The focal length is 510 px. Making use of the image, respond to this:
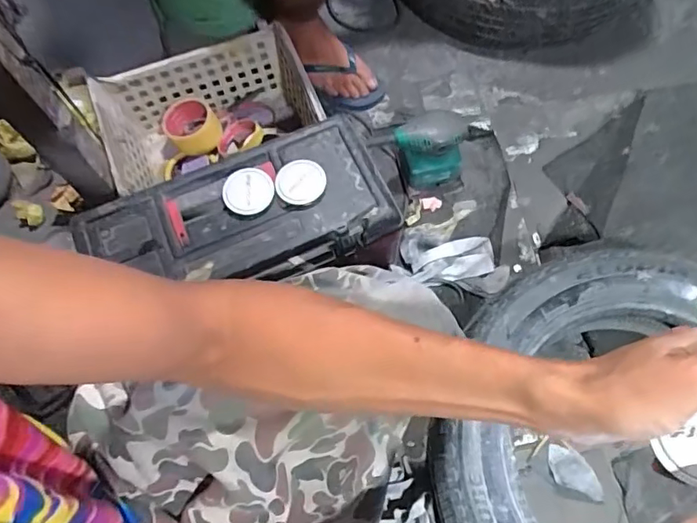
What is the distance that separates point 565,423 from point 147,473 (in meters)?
0.33

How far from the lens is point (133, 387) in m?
0.41

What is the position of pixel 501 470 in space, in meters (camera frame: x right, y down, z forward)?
(0.186, 0.253, 0.606)

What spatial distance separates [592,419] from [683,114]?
2.983 feet

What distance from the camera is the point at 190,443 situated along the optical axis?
0.39 metres

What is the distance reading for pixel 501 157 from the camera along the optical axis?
951 millimetres

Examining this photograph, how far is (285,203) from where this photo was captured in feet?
2.29

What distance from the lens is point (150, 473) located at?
422 mm

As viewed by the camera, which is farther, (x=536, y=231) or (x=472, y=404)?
(x=536, y=231)

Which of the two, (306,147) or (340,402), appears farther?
(306,147)

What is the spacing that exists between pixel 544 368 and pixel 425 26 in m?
0.95

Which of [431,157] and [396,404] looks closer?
[396,404]

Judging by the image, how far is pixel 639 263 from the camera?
67.8 cm

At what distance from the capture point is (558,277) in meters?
0.69

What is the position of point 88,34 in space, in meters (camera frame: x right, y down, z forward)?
(-0.651, -0.574, 1.356)

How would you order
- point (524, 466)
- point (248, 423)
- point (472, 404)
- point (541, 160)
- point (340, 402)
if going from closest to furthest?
point (472, 404), point (340, 402), point (248, 423), point (524, 466), point (541, 160)

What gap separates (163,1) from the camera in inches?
41.66

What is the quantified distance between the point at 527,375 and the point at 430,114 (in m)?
0.65

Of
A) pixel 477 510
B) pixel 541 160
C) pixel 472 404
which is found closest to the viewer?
pixel 472 404

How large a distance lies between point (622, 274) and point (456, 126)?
0.34 metres

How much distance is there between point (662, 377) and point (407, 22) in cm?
99.4

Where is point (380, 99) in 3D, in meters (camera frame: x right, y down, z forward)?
(0.065, -0.314, 1.002)

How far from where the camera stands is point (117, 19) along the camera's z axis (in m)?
1.31
